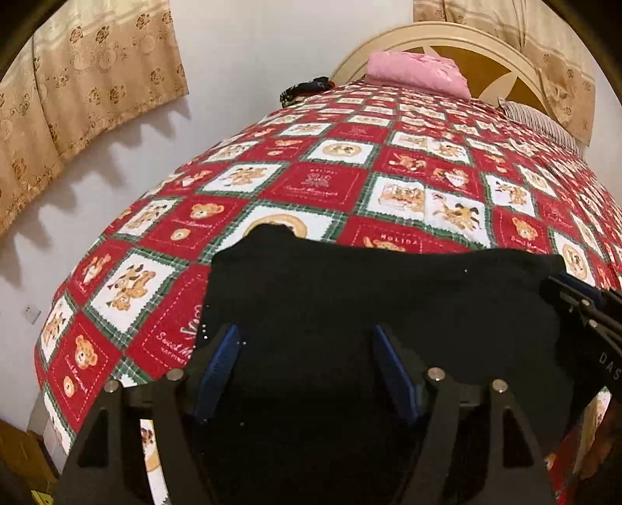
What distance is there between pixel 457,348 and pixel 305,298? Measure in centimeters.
8.8cm
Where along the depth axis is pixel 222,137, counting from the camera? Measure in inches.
50.7in
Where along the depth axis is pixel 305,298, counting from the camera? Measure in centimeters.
12.9cm
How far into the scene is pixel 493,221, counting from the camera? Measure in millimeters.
194mm
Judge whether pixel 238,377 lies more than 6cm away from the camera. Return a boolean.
true
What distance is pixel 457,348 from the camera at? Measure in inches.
4.0in
